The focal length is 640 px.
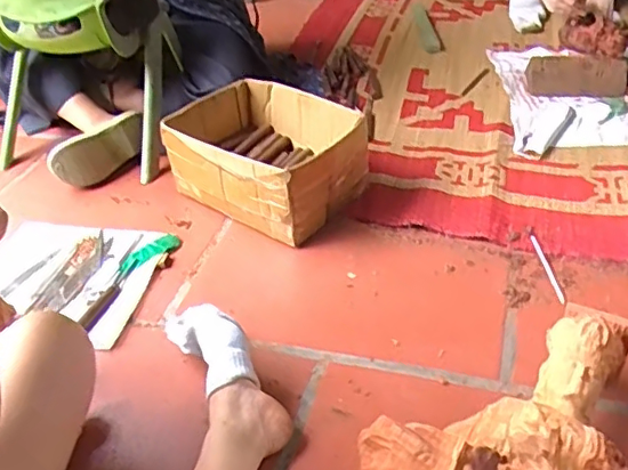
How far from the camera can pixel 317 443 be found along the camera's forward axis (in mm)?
792

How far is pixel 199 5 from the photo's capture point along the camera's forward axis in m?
1.387

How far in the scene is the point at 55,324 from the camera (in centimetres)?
68.2

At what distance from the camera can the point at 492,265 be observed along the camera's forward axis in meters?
1.027

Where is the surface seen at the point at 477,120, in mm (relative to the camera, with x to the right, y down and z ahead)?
(350, -245, 1368)

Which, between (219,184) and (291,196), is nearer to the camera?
(291,196)

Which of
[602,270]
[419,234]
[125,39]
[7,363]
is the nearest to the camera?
[7,363]

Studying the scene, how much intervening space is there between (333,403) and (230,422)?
5.80 inches

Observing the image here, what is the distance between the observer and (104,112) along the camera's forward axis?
150.6 cm

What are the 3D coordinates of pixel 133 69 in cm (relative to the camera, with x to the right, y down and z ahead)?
(-40.8, -37.4, 144.1)

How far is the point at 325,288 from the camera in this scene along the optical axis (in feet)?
3.327

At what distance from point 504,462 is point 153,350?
0.535 meters

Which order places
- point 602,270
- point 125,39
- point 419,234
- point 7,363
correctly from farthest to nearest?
point 125,39 → point 419,234 → point 602,270 → point 7,363

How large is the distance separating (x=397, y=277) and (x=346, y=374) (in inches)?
8.20

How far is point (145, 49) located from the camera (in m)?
1.284

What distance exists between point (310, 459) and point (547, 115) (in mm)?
910

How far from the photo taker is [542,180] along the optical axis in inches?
46.58

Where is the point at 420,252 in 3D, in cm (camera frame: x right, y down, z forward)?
(17.7, 2.9, 106.3)

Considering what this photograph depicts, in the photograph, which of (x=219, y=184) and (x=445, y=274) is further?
(x=219, y=184)

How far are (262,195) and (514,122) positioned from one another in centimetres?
59.4

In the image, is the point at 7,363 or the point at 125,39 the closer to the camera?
the point at 7,363

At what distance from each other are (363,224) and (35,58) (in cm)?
77.6

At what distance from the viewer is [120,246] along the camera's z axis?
3.714 feet
